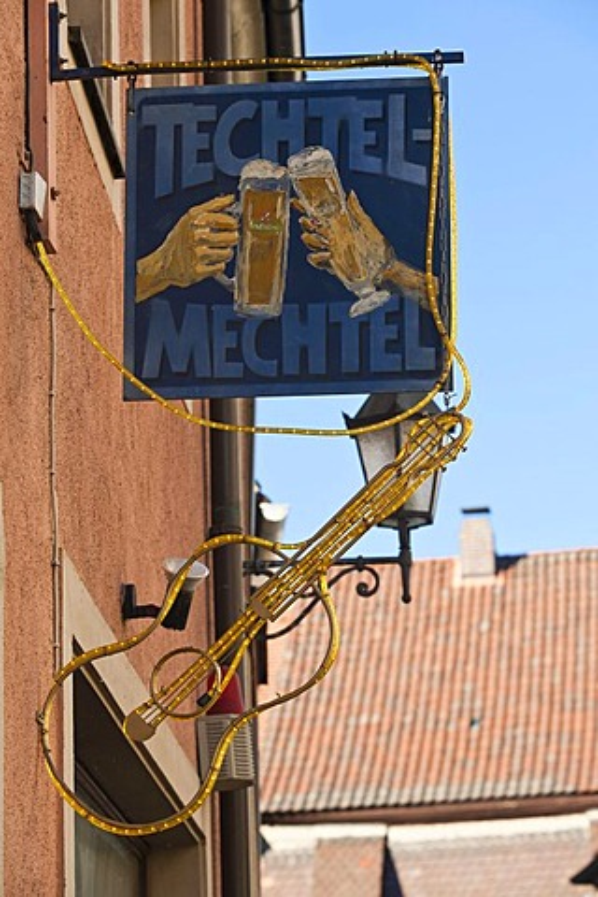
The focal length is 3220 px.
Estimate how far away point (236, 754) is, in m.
9.481
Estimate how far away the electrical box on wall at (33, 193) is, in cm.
620.7
